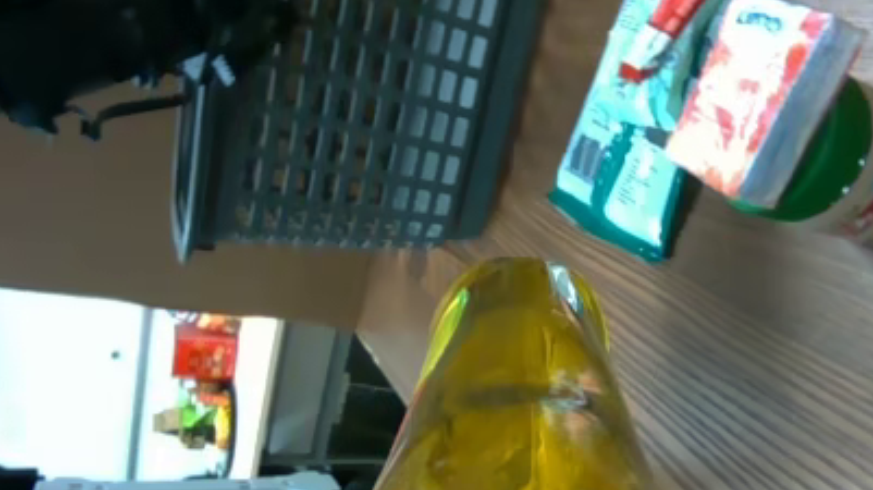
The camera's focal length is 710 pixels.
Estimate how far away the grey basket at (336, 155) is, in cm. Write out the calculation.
Real size ≈ 29.3 cm
Opposite edges: (183, 108), (514, 108)
Size in pixels = 514 − 183 = 331 px
Depth = focal length × real size ÷ size in pixels = 710 × 29.3 ÷ 331 = 62.8 cm
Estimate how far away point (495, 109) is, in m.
0.672
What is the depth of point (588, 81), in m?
0.574
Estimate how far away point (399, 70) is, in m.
0.613
